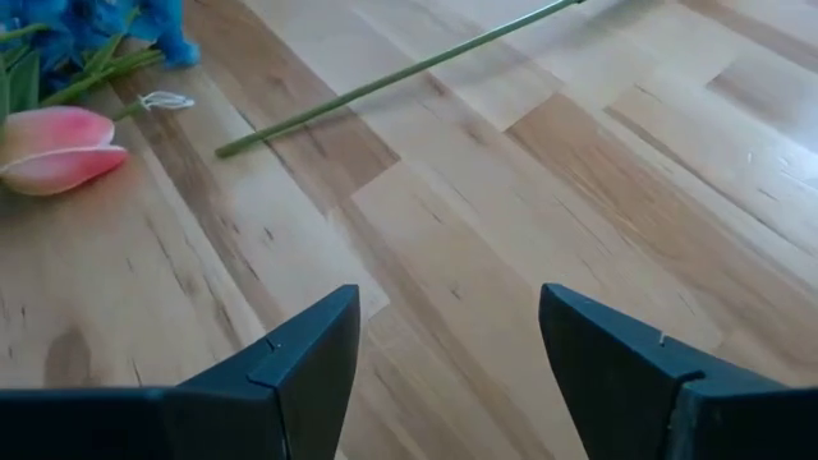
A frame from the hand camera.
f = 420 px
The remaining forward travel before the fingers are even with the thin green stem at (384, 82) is 0.126 m.
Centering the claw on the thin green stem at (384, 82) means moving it 0.028 m left and 0.053 m up.
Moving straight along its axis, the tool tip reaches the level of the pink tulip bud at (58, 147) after 0.080 m.
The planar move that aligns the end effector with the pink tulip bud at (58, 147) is 0.163 m left and 0.028 m up.
